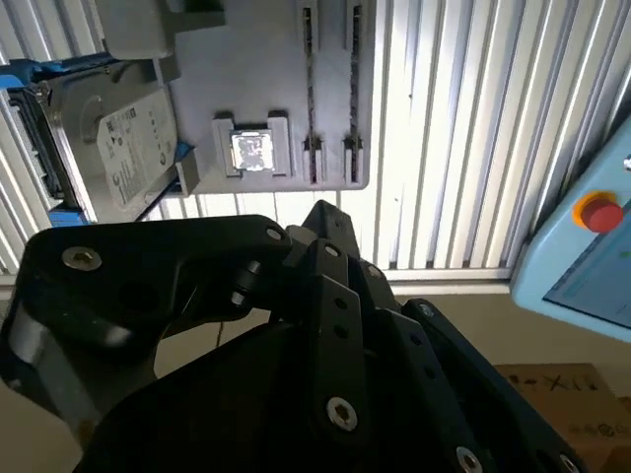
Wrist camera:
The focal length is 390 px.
<question>How far away does the processor chip at (250, 150) sit from the point where this was shot?
[a] 52.9 centimeters [b] 34.0 centimeters</question>
<answer>b</answer>
<question>Estimate the camera's range to the grey fixture tray at (246, 69).
[a] 12.7 centimeters [b] 8.0 centimeters [c] 20.0 centimeters [d] 31.6 centimeters</question>
<answer>d</answer>
<question>Would you say the spot at pixel (232, 392) or the spot at pixel (181, 165) is farther from the camera?
[a] the spot at pixel (232, 392) [b] the spot at pixel (181, 165)</question>
<answer>b</answer>
<question>what is distance of the ram at (309, 109) to the camera
[a] 16.9 centimeters [b] 33.2 centimeters</question>
<answer>b</answer>
